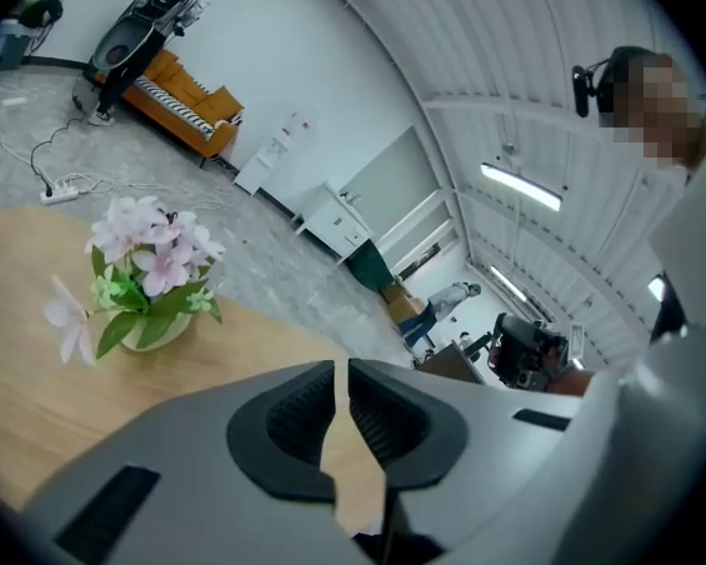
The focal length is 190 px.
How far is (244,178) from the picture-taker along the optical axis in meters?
1.865

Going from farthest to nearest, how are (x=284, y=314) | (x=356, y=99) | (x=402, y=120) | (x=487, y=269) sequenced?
(x=487, y=269)
(x=402, y=120)
(x=356, y=99)
(x=284, y=314)

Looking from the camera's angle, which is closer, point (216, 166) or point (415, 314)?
point (216, 166)

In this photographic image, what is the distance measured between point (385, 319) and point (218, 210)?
2.828 meters

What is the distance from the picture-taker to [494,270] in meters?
4.122

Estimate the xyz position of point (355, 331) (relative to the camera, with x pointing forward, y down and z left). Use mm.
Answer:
(1930, 512, -28)

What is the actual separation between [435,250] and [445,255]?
1.006 ft

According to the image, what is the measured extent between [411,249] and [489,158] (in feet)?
8.546

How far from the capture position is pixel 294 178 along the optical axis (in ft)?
7.710

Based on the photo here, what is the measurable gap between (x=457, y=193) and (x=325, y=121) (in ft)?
9.439

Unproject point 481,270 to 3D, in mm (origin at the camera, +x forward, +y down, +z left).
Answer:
(4695, -295, -3549)

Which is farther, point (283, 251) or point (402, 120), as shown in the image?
point (402, 120)

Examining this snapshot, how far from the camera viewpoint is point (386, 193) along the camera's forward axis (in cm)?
316.2

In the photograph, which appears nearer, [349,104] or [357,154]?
[349,104]

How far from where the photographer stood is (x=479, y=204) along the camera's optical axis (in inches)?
118.80

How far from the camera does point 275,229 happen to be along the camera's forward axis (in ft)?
6.552

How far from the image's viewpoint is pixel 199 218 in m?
1.045

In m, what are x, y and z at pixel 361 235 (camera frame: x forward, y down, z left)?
(2.883, -0.731, -0.139)

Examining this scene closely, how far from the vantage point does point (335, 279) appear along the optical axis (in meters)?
2.502

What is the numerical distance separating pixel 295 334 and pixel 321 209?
2.180 meters

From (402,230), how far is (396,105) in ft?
7.620

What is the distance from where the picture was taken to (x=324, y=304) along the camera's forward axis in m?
1.789

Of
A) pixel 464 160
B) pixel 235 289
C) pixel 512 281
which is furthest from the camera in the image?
pixel 512 281
